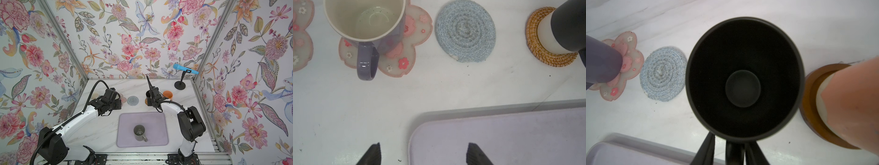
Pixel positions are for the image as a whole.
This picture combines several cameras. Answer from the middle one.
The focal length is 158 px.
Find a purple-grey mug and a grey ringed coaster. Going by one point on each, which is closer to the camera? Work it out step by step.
Purple-grey mug: pixel (364, 5), depth ≈ 24.3 cm
Grey ringed coaster: pixel (466, 30), depth ≈ 27.1 cm
Depths: 24.3 < 27.1
Closer: purple-grey mug
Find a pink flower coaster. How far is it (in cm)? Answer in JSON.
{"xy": [299, 24], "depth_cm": 24.5}
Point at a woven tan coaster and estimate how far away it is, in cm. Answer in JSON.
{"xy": [535, 43], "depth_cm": 28.2}
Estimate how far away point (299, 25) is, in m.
0.245
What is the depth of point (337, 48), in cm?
24.6
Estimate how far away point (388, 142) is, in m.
0.232
